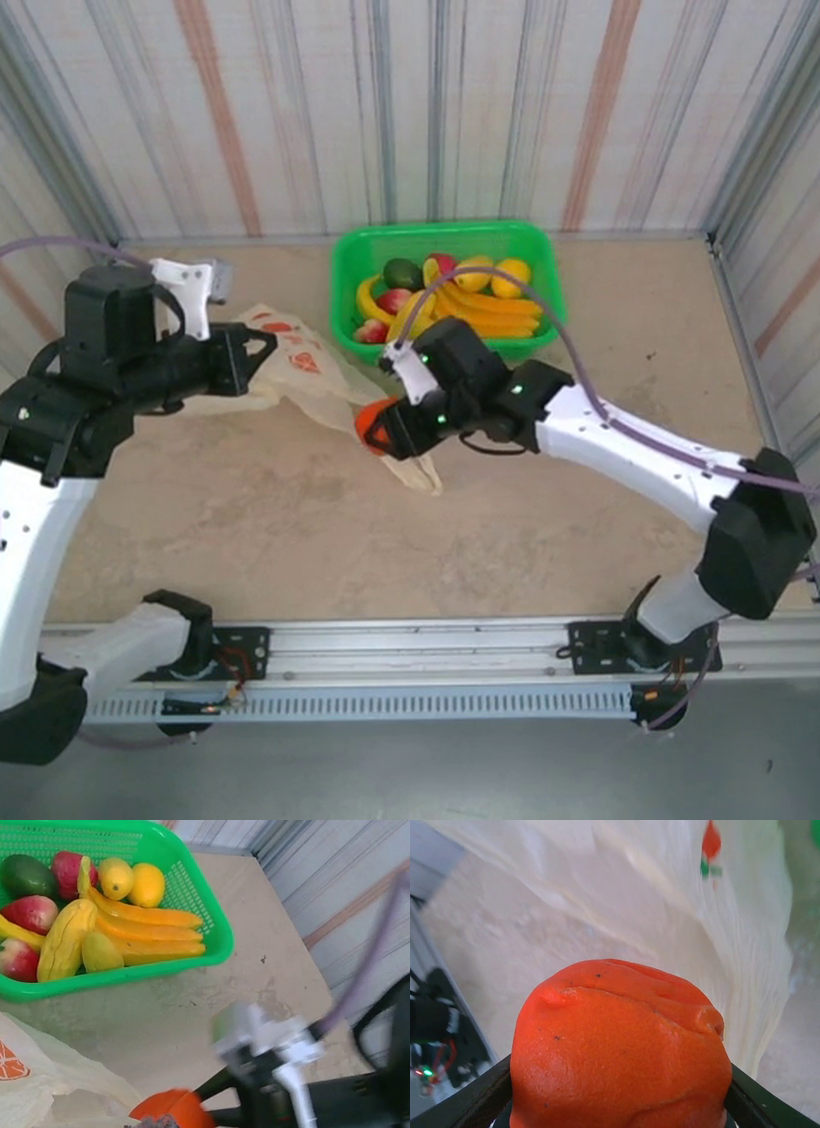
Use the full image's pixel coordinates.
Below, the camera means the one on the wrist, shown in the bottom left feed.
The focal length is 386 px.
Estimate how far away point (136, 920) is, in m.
0.576
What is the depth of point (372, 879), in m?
0.757
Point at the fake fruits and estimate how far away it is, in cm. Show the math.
Position in the image: (80, 915)
Edges: (47, 935), (82, 947)
Span in pixels = √((82 − 47)² + (947 − 935)²) = 37 px
Physical span ≈ 4.4 cm
Distance from the camera = focal length × physical span ÷ span in pixels = 386 × 4.4 ÷ 37 = 45.9 cm
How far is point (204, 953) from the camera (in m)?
0.579
